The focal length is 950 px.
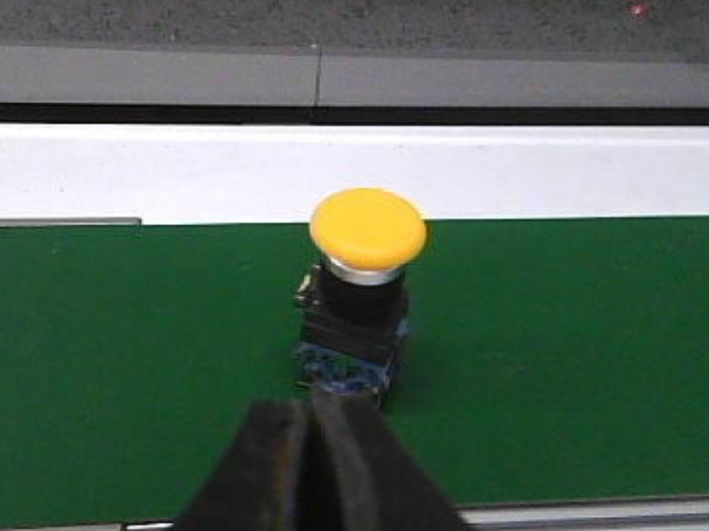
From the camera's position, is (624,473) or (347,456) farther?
(624,473)

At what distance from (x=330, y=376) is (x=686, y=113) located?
406 mm

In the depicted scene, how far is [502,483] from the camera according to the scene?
333mm

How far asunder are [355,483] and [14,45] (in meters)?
0.52

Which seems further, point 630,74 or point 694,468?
point 630,74

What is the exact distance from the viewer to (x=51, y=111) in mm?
582

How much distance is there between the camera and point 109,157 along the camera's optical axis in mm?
560

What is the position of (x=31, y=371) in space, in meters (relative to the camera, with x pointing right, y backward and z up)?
(-0.119, -0.348, -0.039)

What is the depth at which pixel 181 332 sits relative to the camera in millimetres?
370

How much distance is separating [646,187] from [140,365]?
359 millimetres

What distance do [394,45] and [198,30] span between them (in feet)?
0.39

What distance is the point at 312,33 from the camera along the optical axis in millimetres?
562

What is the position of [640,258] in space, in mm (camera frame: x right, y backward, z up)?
(126, -431, 3)

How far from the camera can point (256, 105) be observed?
0.60 m

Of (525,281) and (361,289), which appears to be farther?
(525,281)

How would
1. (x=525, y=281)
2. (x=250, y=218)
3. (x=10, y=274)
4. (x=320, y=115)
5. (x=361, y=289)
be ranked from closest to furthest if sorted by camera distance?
(x=361, y=289) → (x=10, y=274) → (x=525, y=281) → (x=250, y=218) → (x=320, y=115)

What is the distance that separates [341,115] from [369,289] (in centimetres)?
32.3

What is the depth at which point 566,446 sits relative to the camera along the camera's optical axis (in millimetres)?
348

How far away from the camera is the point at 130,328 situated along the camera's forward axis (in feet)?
1.21

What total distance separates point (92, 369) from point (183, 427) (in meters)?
0.04

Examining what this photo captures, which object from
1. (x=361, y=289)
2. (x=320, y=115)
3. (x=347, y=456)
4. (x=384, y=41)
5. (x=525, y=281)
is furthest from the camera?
(x=320, y=115)

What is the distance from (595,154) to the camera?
611mm

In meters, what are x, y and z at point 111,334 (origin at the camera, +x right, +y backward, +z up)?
(-0.094, -0.365, -0.027)
